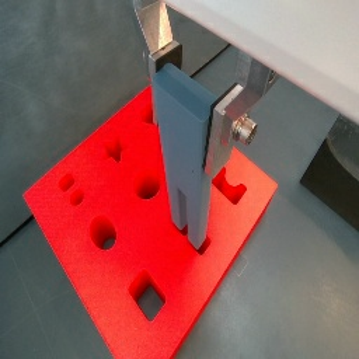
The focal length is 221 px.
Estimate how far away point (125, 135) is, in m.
0.314
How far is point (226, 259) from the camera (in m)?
0.234
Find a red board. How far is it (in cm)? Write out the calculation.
Pixel: (79, 210)
Opposite edges: (54, 168), (218, 284)
Apparent size = √((218 − 54)² + (284 − 168)²) = 201 px
Physical size ≈ 23.4 cm
Distance from the camera = focal length × physical size / apparent size = 221 × 23.4 / 201 = 25.7 cm
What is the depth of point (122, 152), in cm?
30.1
